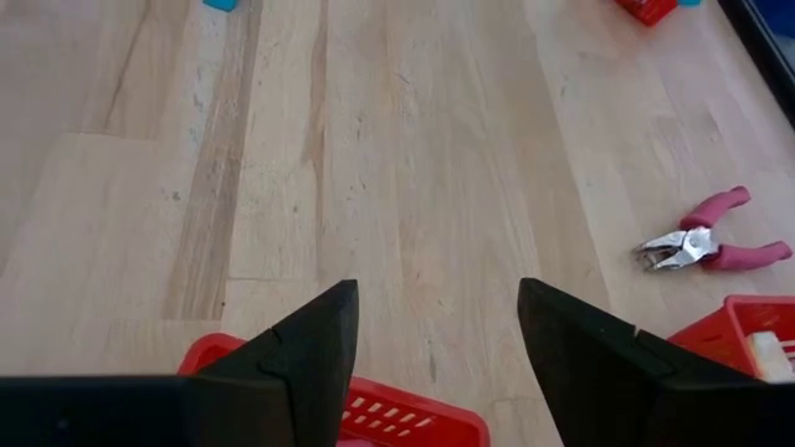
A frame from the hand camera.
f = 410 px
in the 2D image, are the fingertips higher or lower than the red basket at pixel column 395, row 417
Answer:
higher
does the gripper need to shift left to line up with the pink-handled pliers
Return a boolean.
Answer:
false
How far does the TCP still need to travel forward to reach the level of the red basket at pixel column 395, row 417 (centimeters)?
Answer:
3
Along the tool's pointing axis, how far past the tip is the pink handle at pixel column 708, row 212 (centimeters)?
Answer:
19
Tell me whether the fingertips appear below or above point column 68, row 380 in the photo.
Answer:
above
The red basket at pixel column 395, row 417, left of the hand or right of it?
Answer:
left
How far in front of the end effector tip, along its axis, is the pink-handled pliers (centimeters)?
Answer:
16
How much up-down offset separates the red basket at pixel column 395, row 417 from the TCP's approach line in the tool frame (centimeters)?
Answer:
down 7
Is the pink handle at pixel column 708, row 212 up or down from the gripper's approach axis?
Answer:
down
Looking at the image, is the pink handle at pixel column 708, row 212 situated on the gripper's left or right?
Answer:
right
